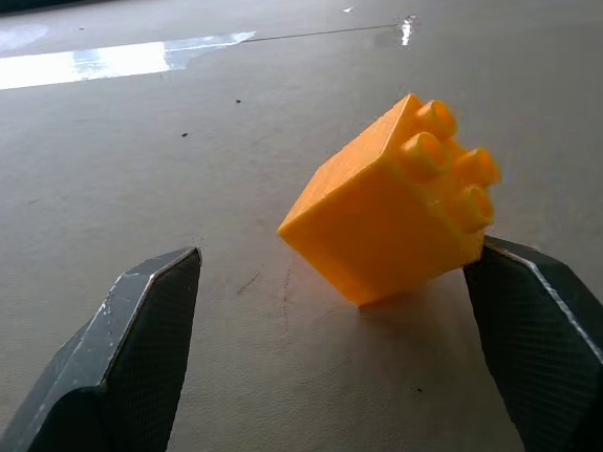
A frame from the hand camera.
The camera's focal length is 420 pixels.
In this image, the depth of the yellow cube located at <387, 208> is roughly 8.6 cm.
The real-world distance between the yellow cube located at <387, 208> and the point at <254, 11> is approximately 33.8 cm.
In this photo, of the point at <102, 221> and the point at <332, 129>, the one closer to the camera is the point at <102, 221>.
